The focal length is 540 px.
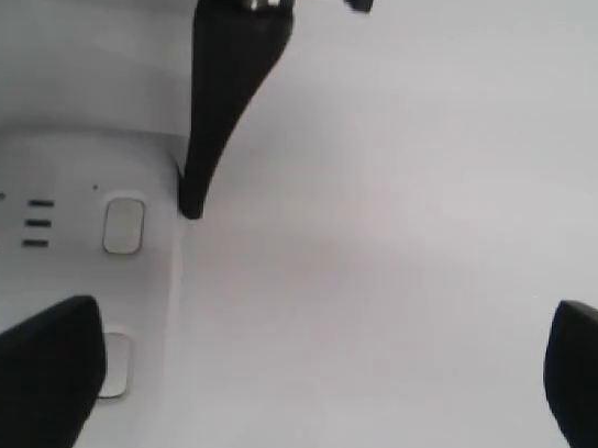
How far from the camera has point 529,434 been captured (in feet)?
0.65

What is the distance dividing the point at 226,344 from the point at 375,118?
4.18 inches

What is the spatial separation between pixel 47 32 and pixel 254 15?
4.69 inches

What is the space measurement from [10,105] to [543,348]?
0.717 feet

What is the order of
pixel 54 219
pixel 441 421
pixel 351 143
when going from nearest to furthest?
pixel 54 219 < pixel 441 421 < pixel 351 143

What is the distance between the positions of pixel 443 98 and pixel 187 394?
0.503 feet

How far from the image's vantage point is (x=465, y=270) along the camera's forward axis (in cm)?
20.9

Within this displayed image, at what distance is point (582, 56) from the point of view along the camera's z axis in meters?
0.24

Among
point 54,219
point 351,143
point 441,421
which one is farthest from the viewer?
point 351,143

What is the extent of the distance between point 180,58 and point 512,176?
14.2 cm

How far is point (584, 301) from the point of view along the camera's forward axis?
211 millimetres

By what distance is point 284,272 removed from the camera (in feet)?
0.66

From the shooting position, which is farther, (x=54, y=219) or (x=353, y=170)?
(x=353, y=170)

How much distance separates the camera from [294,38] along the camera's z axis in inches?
8.82

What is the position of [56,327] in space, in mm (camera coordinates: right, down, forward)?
(-45, 19, 104)

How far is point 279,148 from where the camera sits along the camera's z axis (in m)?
0.21

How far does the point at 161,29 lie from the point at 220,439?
0.16 metres

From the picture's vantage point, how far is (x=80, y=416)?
11.5 centimetres

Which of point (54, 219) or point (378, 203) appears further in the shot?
point (378, 203)

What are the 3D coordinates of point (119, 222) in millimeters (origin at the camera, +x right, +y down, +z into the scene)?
(-55, -1, 171)

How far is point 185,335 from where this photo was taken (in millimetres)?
192

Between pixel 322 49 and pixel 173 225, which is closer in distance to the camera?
pixel 173 225

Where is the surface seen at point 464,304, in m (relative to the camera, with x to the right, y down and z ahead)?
(0.063, 0.031, 0.206)
